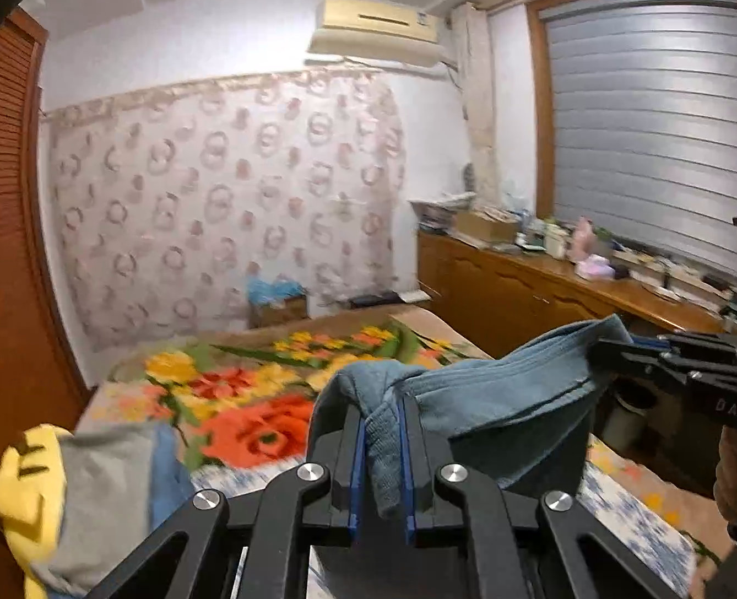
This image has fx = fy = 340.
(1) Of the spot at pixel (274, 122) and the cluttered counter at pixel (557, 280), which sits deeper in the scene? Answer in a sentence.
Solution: When the spot at pixel (274, 122) and the cluttered counter at pixel (557, 280) are compared by camera distance, the farther is the spot at pixel (274, 122).
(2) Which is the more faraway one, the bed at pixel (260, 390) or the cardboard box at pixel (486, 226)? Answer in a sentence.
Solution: As for the bed at pixel (260, 390) and the cardboard box at pixel (486, 226), the farther away is the cardboard box.
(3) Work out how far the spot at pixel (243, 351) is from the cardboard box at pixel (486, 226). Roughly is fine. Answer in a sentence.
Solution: Taking depth into account, the spot at pixel (243, 351) and the cardboard box at pixel (486, 226) are 1.4 m apart.
